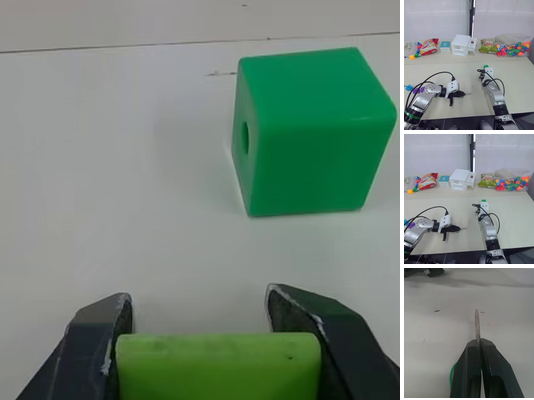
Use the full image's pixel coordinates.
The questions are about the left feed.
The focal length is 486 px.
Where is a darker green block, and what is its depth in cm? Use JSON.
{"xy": [310, 130], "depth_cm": 10.5}
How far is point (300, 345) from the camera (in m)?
0.07
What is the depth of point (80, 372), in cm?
6.3
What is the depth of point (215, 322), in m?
0.11
